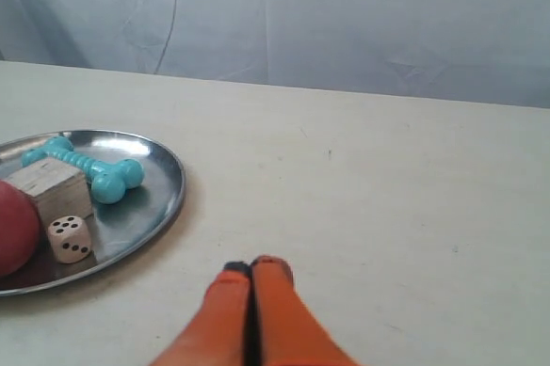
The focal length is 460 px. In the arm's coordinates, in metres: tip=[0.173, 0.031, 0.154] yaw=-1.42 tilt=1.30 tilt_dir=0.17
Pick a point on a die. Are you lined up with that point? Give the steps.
Die: pixel (69, 238)
Where the gripper would land, going straight down: below the image
Offset right in the image ~ -0.152 m
Offset up in the image ~ 0.195 m
Image right, in the arm's axes = (cos(yaw), sin(yaw)) = (cos(-1.42), sin(-1.42)) = (0.150, -0.989)
Image up, in the arm's axes = (-sin(yaw), cos(yaw)) = (0.989, 0.150)
Move = offset right * image right + offset up * image up = -0.152 * (0.150, -0.989) + 0.195 * (0.989, 0.150) = (0.170, 0.180) m
New position = tip + move = (0.173, 0.031) + (0.170, 0.180) = (0.343, 0.211) m
Length of the move = sqrt(0.170**2 + 0.180**2) = 0.248 m
Lined up (within 0.02 m)? 0.248 >= 0.02, so no
